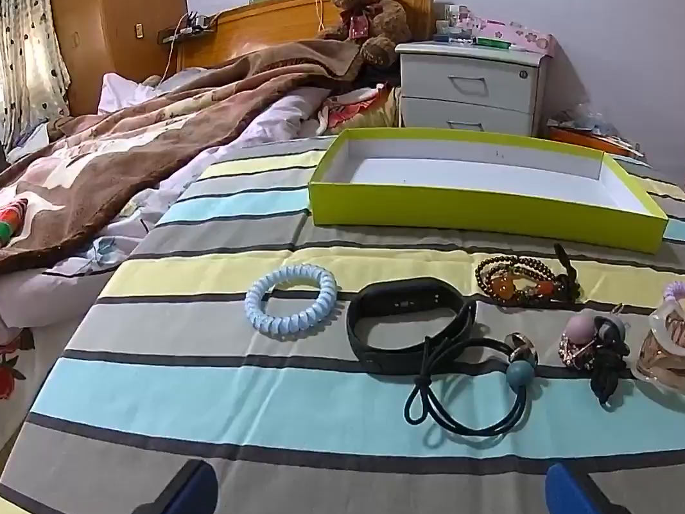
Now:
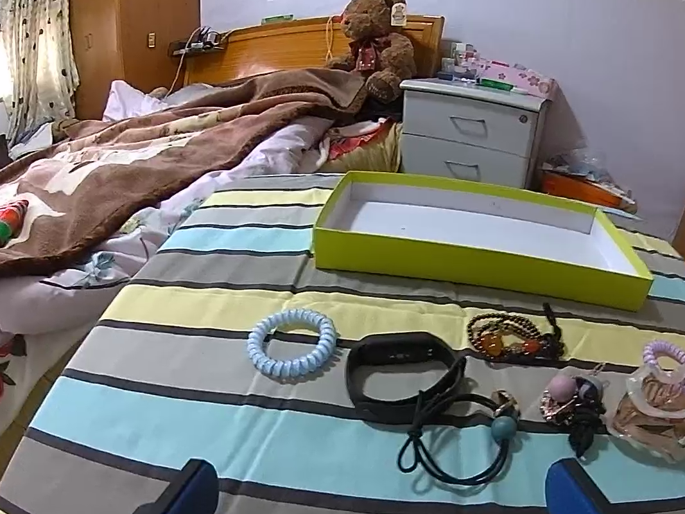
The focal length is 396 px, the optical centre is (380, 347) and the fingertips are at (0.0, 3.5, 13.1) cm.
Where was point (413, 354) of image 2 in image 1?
[418, 301]
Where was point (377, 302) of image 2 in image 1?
[380, 253]
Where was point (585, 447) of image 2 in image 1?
[610, 392]
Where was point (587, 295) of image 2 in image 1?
[600, 237]
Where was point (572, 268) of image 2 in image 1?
[584, 208]
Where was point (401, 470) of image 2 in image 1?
[410, 422]
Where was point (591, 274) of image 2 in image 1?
[604, 213]
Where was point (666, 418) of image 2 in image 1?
out of view
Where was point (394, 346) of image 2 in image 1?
[398, 294]
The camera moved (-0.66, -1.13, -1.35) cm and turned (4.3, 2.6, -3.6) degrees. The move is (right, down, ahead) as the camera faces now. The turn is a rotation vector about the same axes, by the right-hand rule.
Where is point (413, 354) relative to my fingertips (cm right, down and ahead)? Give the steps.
Match in image 1: (418, 301)
Lens distortion: small
Corrected for the turn = (418, 301) rotated by (-4.3, -2.6, 3.6) degrees = (402, 333)
Parallax in y = 333 - 354 = -21 px
Pixels from centre = 333 - 347 = -14 px
Depth = (focal length × move down - pixels from centre × move ahead) / parallax = (396 × (-1.13) - (-14) × (-1.35)) / (-21) = (-447.48 - 18.9) / (-21) = -466.38 / (-21) = 22.2 cm
Right of the camera = (x - centre x) × depth / focal length = (413 - 380) × 22.2 / 396 = 1.9 cm
Down from the camera = (y - centre y) × depth / focal length = (354 - 347) × 22.2 / 396 = 0.4 cm
Offset = (right, down, depth) - fingertips = (1.9, 0.4, 22.2) - (0.0, 3.5, 13.1) = (1.9, -3.1, 9.1) cm
Would closing now pinch that exact spot? no
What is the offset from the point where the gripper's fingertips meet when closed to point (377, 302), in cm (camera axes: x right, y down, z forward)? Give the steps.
Match in image 1: (380, 253)
Lens distortion: too large to triangulate
Estimated depth ≈ 27.1 cm
Right of the camera = (x - centre x) × depth / focal length = (377 - 380) × 27.1 / 396 = -0.2 cm
Down from the camera = (y - centre y) × depth / focal length = (302 - 347) × 27.1 / 396 = -3.1 cm
Offset = (right, down, depth) - fingertips = (-0.2, -3.1, 27.1) - (0.0, 3.5, 13.1) = (-0.2, -6.6, 14.0) cm
Would closing now pinch that exact spot? no
